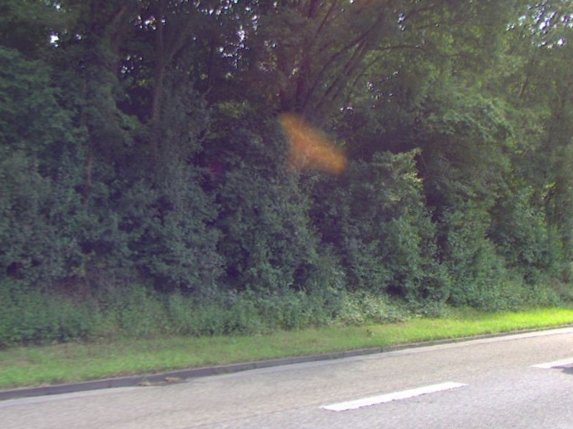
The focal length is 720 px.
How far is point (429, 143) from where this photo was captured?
26.7 metres

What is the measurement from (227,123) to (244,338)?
12434mm

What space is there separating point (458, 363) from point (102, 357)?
595 centimetres

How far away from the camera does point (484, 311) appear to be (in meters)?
24.4

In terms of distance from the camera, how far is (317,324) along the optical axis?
1772 cm

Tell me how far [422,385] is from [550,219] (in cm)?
2518

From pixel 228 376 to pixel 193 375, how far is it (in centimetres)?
69

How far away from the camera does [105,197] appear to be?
48.0ft

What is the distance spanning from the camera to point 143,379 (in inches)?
389

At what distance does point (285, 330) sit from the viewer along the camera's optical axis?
1635 cm

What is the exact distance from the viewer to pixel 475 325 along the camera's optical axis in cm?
1907

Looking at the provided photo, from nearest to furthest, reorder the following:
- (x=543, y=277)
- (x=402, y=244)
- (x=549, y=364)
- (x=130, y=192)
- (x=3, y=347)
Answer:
(x=3, y=347)
(x=549, y=364)
(x=130, y=192)
(x=402, y=244)
(x=543, y=277)

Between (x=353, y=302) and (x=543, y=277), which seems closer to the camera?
(x=353, y=302)

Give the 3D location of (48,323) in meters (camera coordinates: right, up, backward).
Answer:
(-4.03, -1.78, -11.67)

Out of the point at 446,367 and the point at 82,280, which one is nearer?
the point at 446,367

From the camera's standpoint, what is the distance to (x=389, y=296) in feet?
70.7

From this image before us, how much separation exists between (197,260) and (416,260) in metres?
9.47

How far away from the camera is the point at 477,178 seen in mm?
28528

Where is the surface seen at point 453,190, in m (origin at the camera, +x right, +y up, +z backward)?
(5.62, 0.75, -26.63)

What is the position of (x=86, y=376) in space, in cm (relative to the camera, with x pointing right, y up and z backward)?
(-266, -209, -925)

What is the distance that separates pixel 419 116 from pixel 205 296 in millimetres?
15062

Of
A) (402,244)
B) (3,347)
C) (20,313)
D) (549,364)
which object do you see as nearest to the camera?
(3,347)

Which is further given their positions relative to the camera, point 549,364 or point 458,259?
point 458,259
